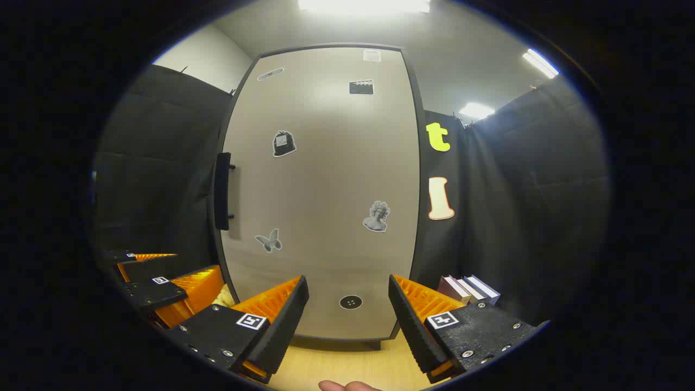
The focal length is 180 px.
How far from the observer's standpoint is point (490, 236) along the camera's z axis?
2.059 ft

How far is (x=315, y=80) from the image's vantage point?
9.98 inches

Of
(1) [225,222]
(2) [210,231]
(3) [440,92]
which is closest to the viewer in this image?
(1) [225,222]

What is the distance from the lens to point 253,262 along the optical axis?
0.265 meters

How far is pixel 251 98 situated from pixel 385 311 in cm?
55.8

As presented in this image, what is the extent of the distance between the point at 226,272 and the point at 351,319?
0.277 m

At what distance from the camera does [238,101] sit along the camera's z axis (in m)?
0.264

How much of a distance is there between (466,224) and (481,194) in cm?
21.0

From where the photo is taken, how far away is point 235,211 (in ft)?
0.867

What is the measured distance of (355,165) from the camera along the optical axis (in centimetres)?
25.3

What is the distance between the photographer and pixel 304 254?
0.261m

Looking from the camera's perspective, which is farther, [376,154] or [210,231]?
[210,231]

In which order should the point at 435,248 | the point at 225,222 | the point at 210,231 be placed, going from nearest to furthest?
the point at 225,222 → the point at 210,231 → the point at 435,248

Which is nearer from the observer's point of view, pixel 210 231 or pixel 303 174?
pixel 303 174

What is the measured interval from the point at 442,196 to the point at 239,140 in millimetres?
1124

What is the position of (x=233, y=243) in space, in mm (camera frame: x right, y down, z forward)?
(-216, 95, 265)

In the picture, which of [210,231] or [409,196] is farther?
[210,231]

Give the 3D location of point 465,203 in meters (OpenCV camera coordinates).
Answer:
(0.689, 0.027, 0.852)

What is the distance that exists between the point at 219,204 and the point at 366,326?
38.6 cm

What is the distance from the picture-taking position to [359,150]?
25.1 centimetres

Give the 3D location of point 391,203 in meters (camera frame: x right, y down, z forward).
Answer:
(0.064, 0.007, 0.252)

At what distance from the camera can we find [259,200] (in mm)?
262
